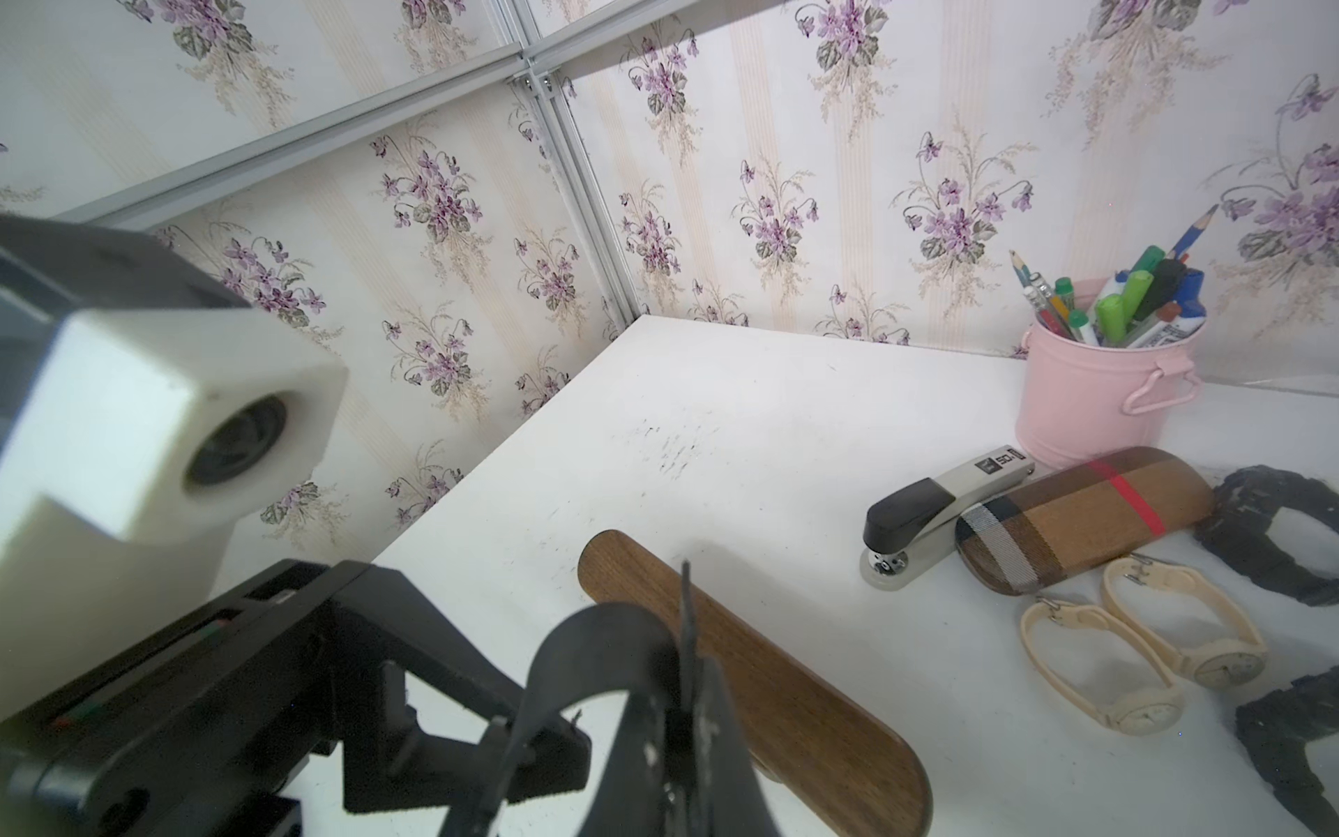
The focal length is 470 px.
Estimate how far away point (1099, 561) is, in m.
0.311
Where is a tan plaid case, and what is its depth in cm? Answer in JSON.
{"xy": [1090, 513], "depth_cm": 31.6}
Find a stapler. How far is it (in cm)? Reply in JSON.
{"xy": [909, 521], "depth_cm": 32.7}
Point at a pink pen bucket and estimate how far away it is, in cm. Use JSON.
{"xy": [1099, 396], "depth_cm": 33.0}
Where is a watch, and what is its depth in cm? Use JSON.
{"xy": [1224, 660], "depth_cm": 25.0}
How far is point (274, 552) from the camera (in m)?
0.561
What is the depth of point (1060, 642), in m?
0.301
